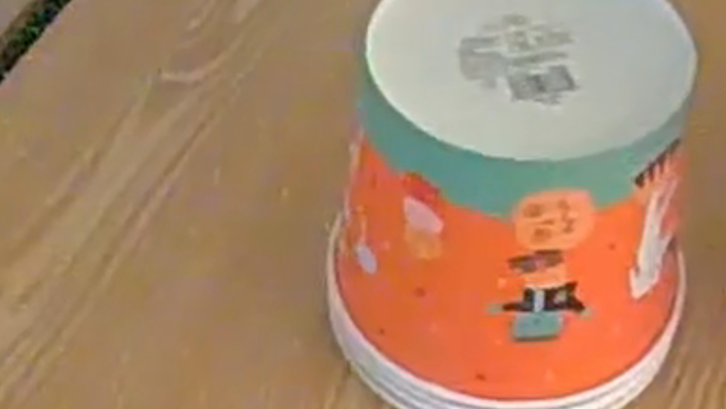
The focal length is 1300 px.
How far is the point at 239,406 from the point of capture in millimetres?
590

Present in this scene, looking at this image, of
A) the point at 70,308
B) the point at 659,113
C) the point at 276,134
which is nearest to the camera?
the point at 659,113

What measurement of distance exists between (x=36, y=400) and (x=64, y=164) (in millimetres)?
148

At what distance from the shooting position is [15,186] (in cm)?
67.1

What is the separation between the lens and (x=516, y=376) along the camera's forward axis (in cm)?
53.3

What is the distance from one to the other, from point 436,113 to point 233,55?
266 millimetres

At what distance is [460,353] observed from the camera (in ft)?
1.746

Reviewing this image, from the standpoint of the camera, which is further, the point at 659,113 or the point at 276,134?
the point at 276,134

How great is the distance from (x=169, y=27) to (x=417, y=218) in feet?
0.997

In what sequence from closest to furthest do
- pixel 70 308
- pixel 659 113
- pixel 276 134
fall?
1. pixel 659 113
2. pixel 70 308
3. pixel 276 134

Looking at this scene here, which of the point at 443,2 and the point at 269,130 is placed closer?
the point at 443,2

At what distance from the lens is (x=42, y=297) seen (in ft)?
2.067

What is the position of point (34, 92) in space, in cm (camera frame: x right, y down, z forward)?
(-18.2, -6.2, 71.7)

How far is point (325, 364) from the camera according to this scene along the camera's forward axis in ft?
1.967

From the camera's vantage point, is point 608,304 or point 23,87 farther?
point 23,87

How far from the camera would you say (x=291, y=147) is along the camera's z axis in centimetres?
68.8

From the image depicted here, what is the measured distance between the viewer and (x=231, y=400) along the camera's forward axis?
0.592 m

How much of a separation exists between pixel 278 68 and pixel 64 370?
0.216 metres

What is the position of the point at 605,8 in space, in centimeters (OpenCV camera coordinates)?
(9.9, -8.0, 53.1)

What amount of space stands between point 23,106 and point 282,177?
153mm

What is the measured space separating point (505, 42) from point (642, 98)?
0.195ft

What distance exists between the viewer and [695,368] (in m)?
0.600

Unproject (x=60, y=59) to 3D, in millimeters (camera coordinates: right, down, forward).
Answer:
(-172, -83, 736)
